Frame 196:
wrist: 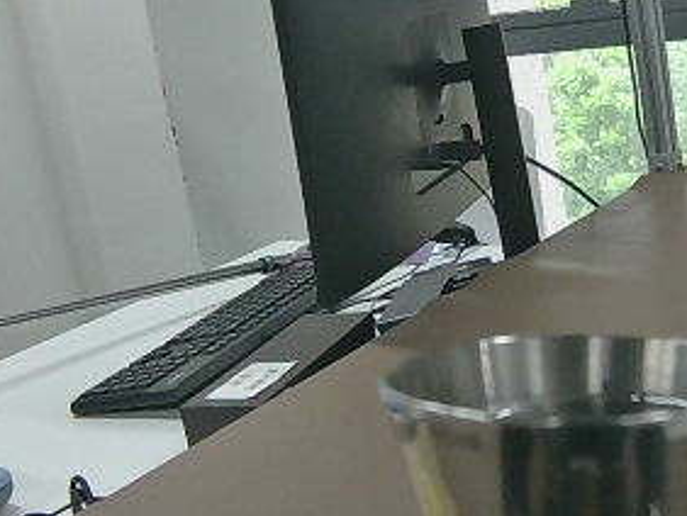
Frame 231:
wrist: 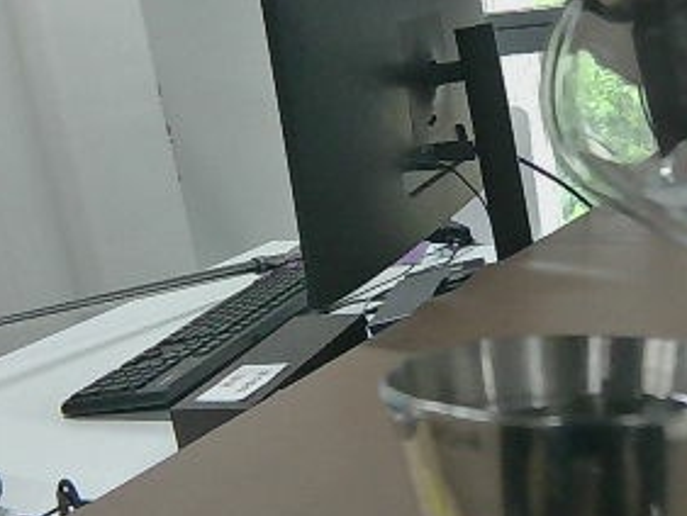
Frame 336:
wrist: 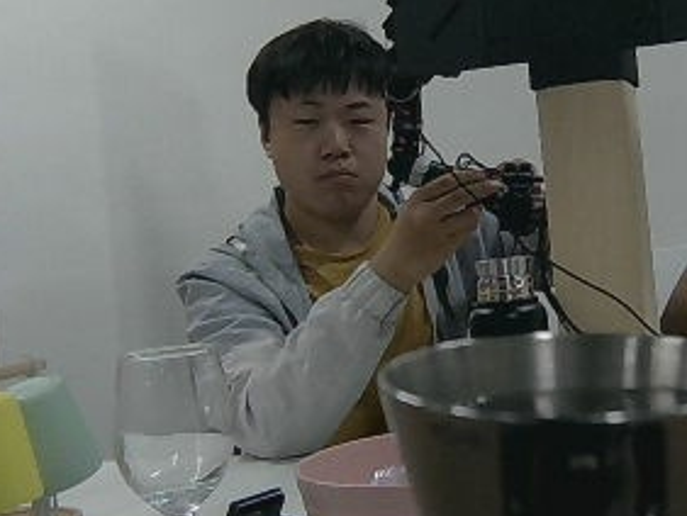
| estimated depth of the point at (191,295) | 1.51 m. |
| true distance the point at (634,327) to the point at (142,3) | 1.93 m. |
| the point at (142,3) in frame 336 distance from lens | 2.78 m. |
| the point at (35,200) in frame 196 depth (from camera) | 2.71 m. |
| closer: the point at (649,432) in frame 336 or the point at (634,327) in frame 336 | The point at (649,432) in frame 336. |
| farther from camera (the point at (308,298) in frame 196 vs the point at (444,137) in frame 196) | The point at (308,298) in frame 196. |
